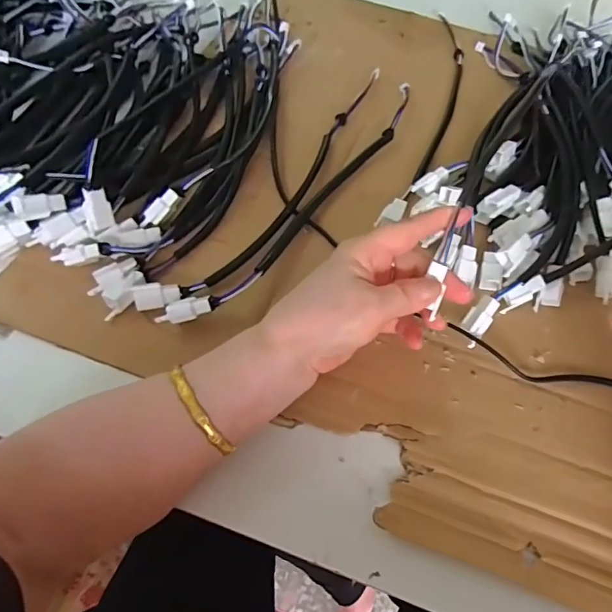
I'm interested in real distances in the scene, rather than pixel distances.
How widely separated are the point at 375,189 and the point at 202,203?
0.491 feet

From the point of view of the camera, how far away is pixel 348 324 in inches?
10.94

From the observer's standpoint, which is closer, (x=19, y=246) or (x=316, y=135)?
(x=19, y=246)

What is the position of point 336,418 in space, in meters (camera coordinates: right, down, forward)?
(0.023, 0.077, 0.323)

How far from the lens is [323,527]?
0.964 feet

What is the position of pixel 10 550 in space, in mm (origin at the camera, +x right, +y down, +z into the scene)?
(-137, 117, 242)

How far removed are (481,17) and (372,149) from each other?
0.29m

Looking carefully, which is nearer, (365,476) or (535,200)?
(365,476)

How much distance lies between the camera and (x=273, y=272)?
1.222ft

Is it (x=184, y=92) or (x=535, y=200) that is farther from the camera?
(x=184, y=92)

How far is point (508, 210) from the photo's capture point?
0.39 m

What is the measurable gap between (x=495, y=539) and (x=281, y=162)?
0.34 metres

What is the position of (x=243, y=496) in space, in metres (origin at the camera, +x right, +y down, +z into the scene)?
(-0.036, 0.119, 0.302)

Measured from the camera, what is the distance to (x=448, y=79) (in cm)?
50.5

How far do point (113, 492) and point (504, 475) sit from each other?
9.15 inches

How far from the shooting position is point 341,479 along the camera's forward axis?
1.007ft

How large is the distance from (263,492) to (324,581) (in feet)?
1.79

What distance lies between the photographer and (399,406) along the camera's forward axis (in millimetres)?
320

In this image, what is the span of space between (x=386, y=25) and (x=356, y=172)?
0.25 meters

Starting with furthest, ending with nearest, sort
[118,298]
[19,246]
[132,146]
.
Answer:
1. [132,146]
2. [19,246]
3. [118,298]

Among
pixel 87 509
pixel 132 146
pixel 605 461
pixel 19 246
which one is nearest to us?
pixel 87 509

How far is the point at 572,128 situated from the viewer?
0.42 metres

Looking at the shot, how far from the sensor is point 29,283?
375mm
